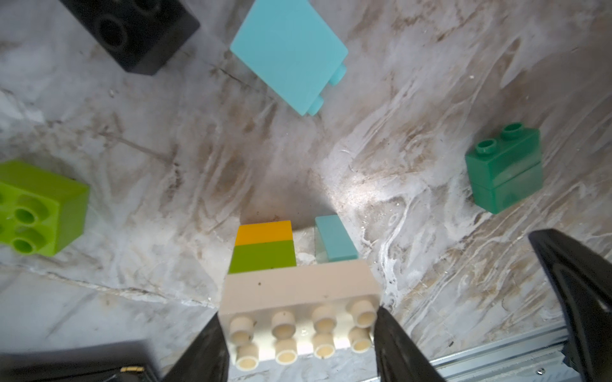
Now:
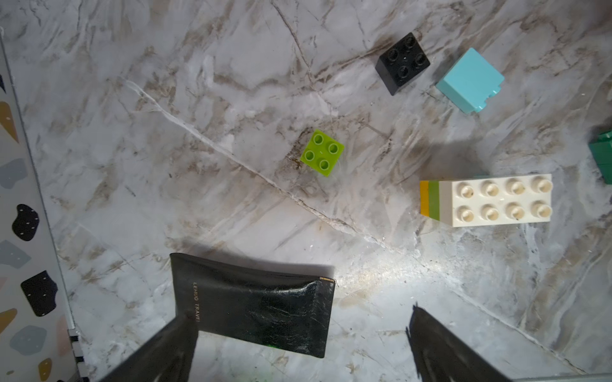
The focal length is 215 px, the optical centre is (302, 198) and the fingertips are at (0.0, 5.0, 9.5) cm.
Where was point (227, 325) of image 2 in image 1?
out of view
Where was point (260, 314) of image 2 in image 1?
out of view
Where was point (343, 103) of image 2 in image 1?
[45, 93]
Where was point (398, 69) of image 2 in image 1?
[99, 25]
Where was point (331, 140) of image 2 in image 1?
[21, 196]
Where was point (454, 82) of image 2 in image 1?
[250, 62]
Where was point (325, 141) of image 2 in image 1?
[3, 204]
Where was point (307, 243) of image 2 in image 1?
[97, 322]
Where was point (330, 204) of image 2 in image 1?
[108, 271]
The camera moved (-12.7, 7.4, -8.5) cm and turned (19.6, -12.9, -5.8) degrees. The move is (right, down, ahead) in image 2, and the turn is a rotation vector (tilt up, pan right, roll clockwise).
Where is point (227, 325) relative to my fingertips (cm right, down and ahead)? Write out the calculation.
In image 1: out of view, so can't triangulate
Depth by eye: about 23.4 cm
Right of the camera: about -8.2 cm
Down from the camera: about 13.0 cm
Offset = (right, down, depth) - fingertips = (-8.2, 13.0, 23.4) - (0.0, 5.0, 9.5) = (-8.2, 8.0, 13.9) cm
Between the fingers? no
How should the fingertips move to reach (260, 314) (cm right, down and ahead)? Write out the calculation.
In image 1: out of view, so can't triangulate
Depth by eye: about 22.5 cm
Right of the camera: about -4.4 cm
Down from the camera: about 11.4 cm
Offset = (right, down, depth) - fingertips = (-4.4, 11.4, 22.5) - (0.0, 5.0, 9.5) = (-4.4, 6.4, 13.0) cm
Between the fingers? no
